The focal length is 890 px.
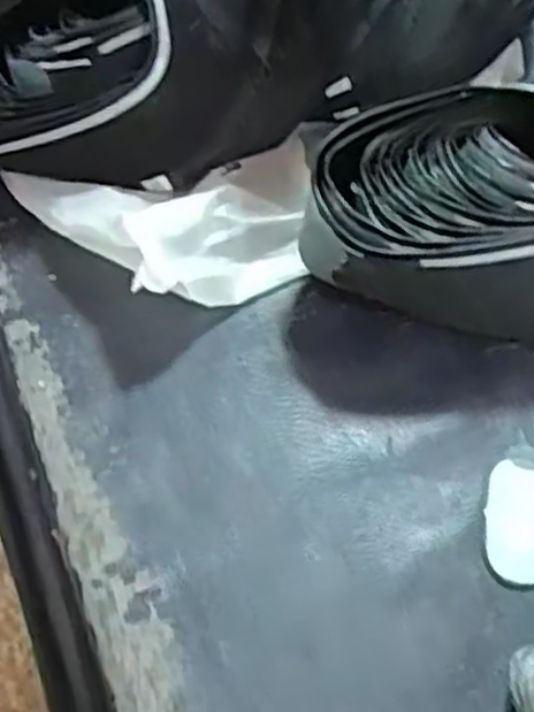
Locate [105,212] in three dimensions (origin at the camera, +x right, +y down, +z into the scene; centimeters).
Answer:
(-8.5, -7.6, 46.5)

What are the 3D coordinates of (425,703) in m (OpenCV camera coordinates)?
(0.063, 0.137, 0.363)

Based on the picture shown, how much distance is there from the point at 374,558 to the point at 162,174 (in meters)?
0.245

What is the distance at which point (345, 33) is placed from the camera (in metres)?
0.462

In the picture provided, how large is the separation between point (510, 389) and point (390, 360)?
62 millimetres

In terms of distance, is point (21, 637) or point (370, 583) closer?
point (370, 583)

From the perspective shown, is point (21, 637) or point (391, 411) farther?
point (21, 637)

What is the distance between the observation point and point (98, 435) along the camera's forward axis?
430 mm

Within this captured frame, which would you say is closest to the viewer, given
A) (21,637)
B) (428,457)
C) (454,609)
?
(454,609)

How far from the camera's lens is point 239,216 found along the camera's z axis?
47.8 centimetres

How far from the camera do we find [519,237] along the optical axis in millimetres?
418

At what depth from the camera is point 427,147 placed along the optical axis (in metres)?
0.454

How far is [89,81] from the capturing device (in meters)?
0.481

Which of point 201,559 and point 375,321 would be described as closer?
point 201,559

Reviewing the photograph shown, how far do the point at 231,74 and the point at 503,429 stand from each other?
0.231 meters

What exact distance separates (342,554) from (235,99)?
0.781 ft

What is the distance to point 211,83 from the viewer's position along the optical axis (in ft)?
1.515

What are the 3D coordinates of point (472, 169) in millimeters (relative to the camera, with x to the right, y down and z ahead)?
(103, -93, 435)

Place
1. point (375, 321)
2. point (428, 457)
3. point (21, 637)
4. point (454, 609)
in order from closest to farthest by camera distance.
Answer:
point (454, 609) → point (428, 457) → point (375, 321) → point (21, 637)

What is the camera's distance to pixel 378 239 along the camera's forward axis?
41.4 cm

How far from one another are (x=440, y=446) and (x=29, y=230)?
0.256 m

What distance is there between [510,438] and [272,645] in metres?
0.152

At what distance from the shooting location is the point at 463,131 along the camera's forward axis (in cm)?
45.8
